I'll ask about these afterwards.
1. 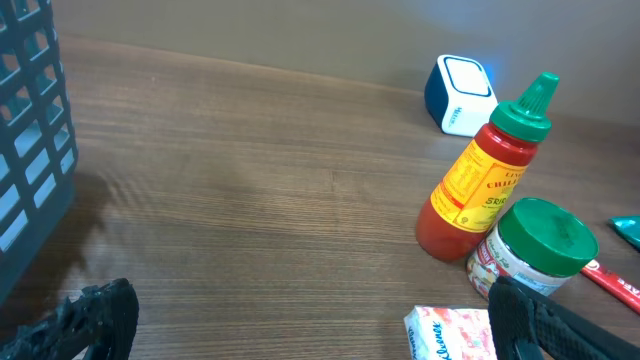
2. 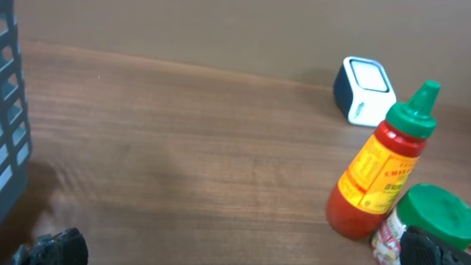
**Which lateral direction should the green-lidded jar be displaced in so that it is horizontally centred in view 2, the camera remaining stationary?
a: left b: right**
a

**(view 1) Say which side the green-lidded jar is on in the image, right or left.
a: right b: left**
a

